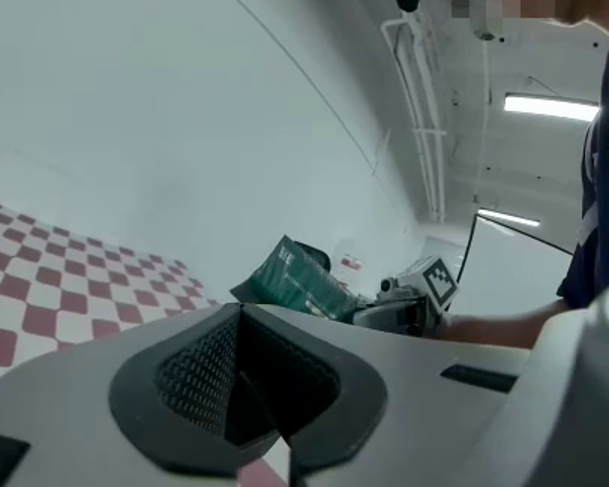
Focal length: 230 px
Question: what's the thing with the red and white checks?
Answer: A checkered cloth or surface

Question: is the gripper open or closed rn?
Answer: It looks closed, with the fingertips meeting.

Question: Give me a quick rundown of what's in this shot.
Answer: A gripper is in the foreground, with a red and white checkered surface off to the left. Beyond it there's a green packet next to a person's outstretched arm and a white cube with a black square marker on it. The background is a plain pale wall, with pipes and strip lights overhead.

Question: Quick one: the packet at (294, 273) or the point at (269, 48), which is farther out from the camera?
Answer: point at (269, 48)

Question: Is the point at (363, 69) less than 100 centimetres from the camera?
Answer: no

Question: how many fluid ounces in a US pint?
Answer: There are 16 US fluid ounces in a US pint.

Question: Range to the point at (420, 96)? Measure in centimetres.
Answer: 191.3

